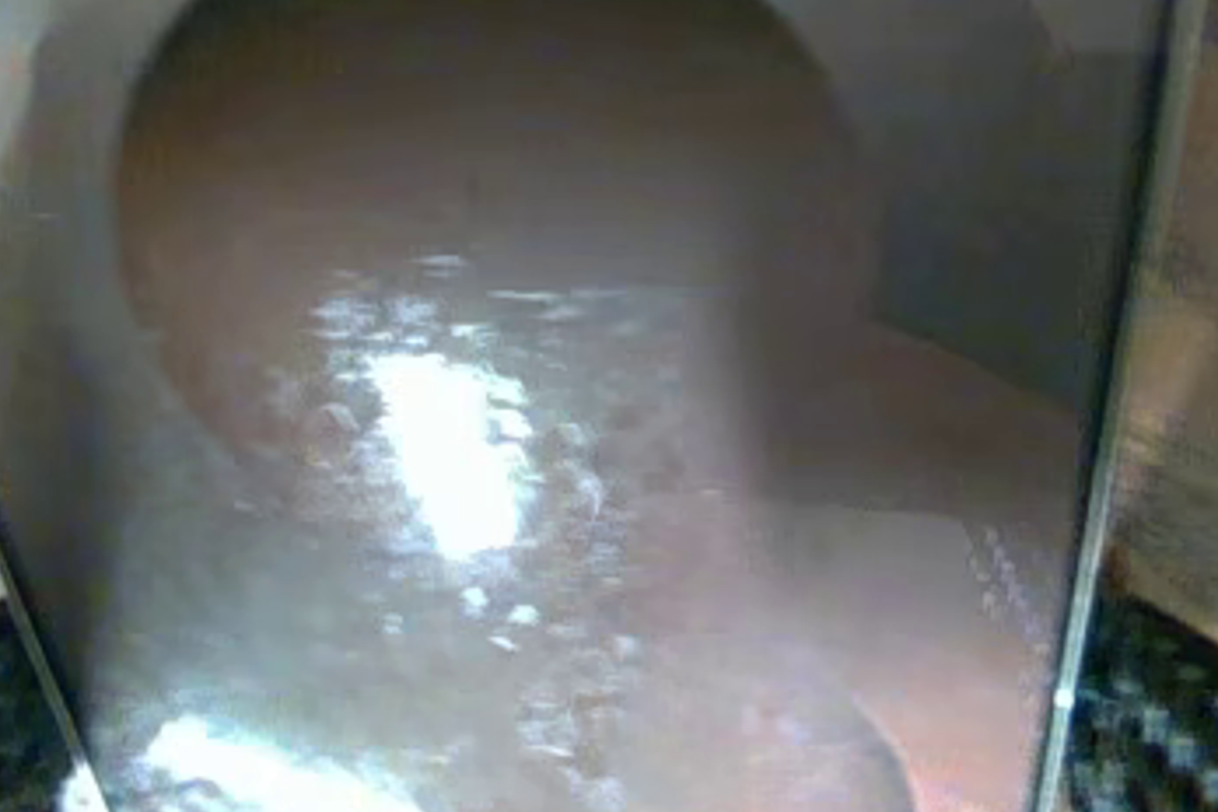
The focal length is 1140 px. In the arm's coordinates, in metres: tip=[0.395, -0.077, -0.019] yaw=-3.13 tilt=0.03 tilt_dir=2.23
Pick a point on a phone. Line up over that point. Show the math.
Phone: pixel (488, 26)
Where the gripper would land: (568, 659)
Error right in the picture ≈ -0.004 m
Error up in the picture ≈ 0.054 m
Picture right, in the arm's axes = (cos(yaw), sin(yaw)) = (cos(-3.13), sin(-3.13)) = (-1.000, -0.012)
Picture up, in the arm's axes = (-sin(yaw), cos(yaw)) = (0.012, -1.000)
Move = error right × picture right + error up × picture up = -0.004 × (-1.000, -0.012) + 0.054 × (0.012, -1.000) = (0.005, -0.054) m
Goal = tip + move = (0.395, -0.077) + (0.005, -0.054) = (0.400, -0.131) m
Length of the move = √(0.005² + (-0.054)²) = 0.054 m
Lined up already (within 0.02 m)? 0.054 ≥ 0.02, so no
